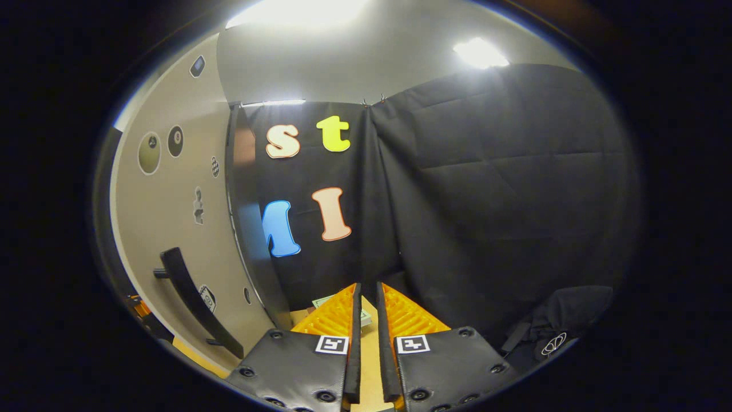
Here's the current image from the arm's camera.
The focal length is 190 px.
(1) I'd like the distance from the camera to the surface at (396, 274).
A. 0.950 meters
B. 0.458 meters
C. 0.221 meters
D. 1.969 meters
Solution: A
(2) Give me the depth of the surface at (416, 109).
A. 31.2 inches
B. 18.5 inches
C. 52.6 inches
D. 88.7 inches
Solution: A
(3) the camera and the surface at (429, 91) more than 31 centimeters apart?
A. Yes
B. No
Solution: A
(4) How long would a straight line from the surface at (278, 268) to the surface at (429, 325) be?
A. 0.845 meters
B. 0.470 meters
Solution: A
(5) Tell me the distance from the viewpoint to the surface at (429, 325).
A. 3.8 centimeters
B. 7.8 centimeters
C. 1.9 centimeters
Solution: B
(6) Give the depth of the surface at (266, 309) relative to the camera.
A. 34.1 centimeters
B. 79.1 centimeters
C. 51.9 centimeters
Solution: A
